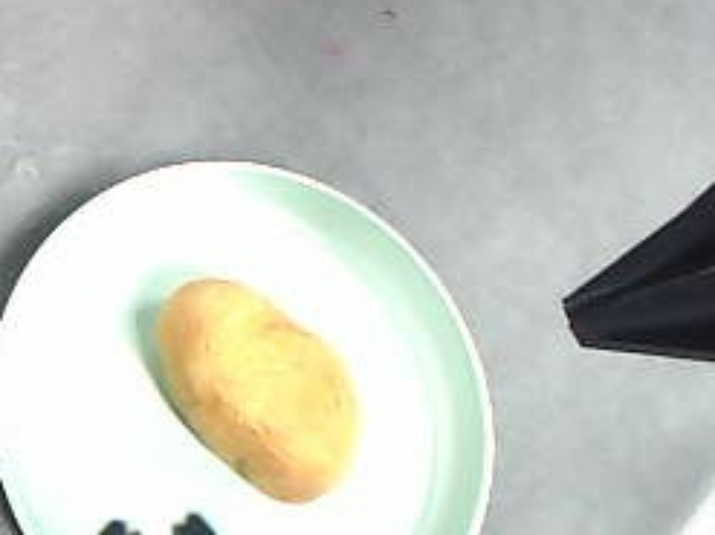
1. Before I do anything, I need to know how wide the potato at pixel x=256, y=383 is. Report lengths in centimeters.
About 5.6 centimeters, judging by the image.
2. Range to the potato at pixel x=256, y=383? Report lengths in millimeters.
That's 482 millimeters.
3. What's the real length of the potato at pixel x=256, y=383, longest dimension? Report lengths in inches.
About 3.5 inches, I think.
